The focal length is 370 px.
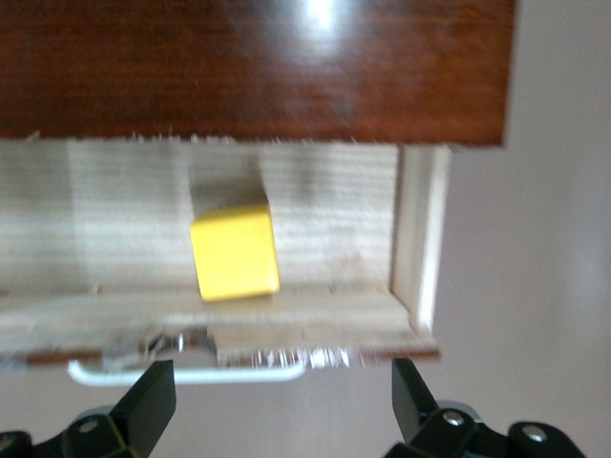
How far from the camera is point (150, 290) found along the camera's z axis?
0.276m

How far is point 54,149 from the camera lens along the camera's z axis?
9.88 inches

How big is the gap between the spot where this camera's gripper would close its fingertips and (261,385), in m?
0.287

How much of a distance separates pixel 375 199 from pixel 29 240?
0.252 meters

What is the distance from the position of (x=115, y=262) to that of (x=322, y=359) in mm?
165

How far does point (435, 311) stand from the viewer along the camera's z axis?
1.415ft

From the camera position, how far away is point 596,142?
16.50 inches

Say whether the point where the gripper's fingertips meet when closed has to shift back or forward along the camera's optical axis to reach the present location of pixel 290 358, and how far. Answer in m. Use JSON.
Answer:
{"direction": "forward", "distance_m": 0.058}

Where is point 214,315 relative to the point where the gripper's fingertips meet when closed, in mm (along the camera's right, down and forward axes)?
(-53, -2, 88)

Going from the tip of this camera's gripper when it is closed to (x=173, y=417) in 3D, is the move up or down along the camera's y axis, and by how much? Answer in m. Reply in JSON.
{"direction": "down", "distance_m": 0.152}

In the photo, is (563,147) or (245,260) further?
(563,147)

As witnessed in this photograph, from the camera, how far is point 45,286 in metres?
0.267

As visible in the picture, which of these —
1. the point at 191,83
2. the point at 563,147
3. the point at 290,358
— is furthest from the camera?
the point at 563,147

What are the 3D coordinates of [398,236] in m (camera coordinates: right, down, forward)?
(0.070, 0.004, 0.285)

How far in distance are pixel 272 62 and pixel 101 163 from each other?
155mm

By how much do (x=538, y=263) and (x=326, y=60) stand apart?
0.391 meters

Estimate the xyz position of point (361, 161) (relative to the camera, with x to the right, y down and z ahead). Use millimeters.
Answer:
(40, -51, 274)

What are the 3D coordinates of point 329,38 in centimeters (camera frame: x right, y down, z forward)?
(1.0, -9.1, 17.5)

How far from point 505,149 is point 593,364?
0.304 metres

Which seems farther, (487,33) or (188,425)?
(188,425)

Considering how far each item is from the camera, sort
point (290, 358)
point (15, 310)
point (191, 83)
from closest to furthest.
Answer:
point (191, 83), point (290, 358), point (15, 310)

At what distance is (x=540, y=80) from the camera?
1.315 ft

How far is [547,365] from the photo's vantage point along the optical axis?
1.509 feet

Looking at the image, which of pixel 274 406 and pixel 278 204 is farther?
pixel 274 406

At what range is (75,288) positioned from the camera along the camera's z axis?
0.884 ft

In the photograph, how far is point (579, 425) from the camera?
479mm

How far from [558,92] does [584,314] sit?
0.270 metres
